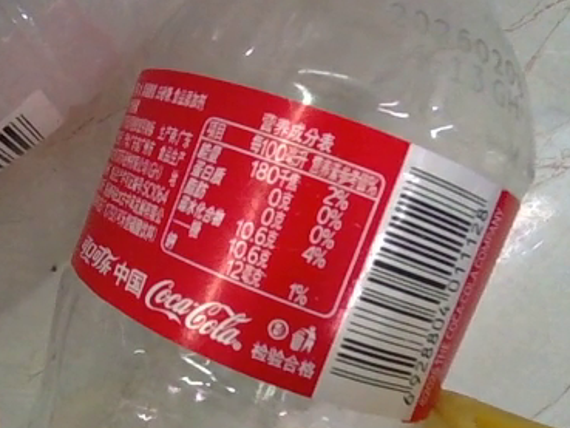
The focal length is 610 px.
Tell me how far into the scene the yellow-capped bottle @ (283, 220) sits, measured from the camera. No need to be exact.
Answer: The yellow-capped bottle @ (283, 220) appears at a camera distance of 7 centimeters.
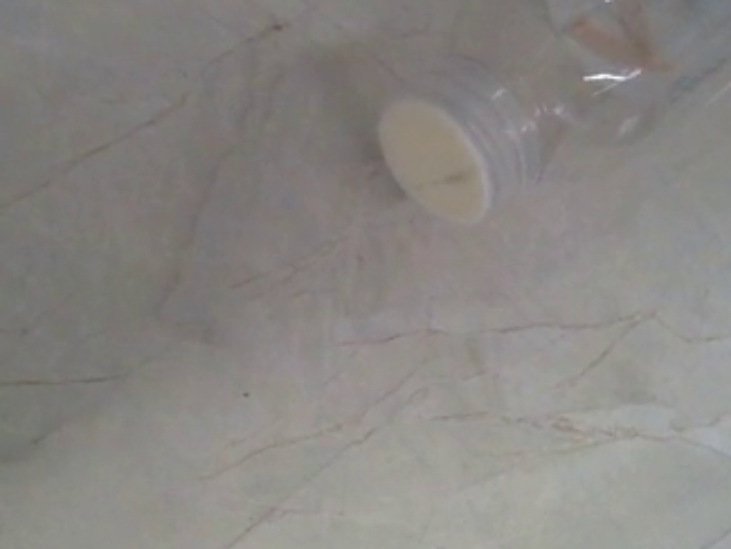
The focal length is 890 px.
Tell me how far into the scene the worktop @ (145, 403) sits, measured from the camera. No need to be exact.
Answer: The worktop @ (145, 403) appears at a camera distance of 21 centimeters.
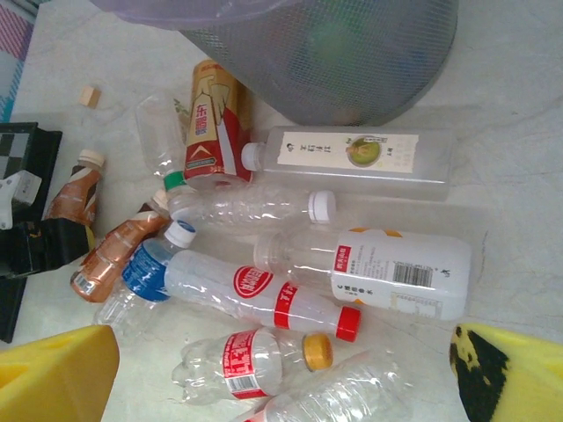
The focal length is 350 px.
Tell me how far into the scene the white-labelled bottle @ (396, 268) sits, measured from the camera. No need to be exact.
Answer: The white-labelled bottle @ (396, 268) appears at a camera distance of 26 centimeters.
